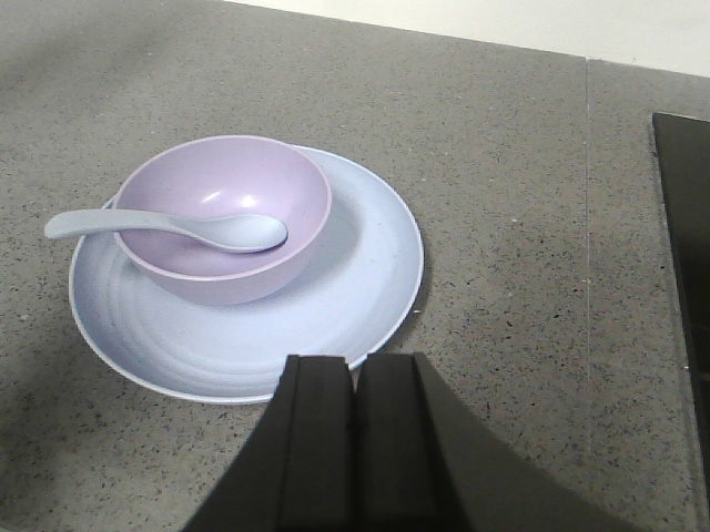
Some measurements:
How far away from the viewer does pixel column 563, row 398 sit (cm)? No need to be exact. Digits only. 32
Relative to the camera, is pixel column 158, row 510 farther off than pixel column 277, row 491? Yes.
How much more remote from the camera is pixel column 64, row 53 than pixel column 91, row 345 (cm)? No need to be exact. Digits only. 28
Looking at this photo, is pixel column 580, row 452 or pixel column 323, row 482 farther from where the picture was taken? pixel column 580, row 452
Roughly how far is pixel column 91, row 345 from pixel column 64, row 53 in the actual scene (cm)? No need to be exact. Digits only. 41
